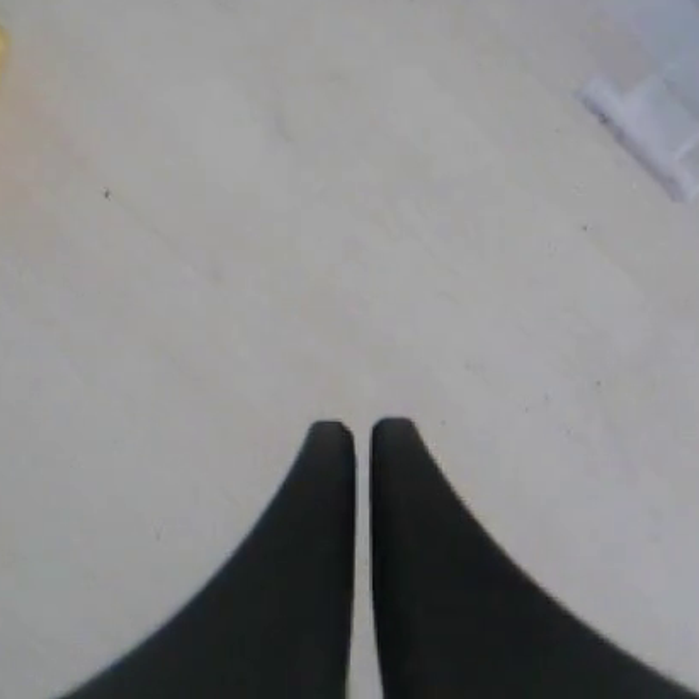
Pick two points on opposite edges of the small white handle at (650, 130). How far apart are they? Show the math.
Physical size ≈ 2.7 cm
Edges: (629, 152), (681, 102)
Size in the image = √((681 - 629)² + (152 - 102)²) = 72 px
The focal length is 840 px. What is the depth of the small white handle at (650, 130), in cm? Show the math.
Depth = focal length × physical size / size in the image = 840 × 2.7 / 72 = 31.5 cm
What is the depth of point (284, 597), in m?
0.074
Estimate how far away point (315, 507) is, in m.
0.091
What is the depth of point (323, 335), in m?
0.314
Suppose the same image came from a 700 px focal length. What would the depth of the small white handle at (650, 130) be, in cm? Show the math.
Depth = focal length × physical size / size in the image = 700 × 2.7 / 72 = 26.3 cm
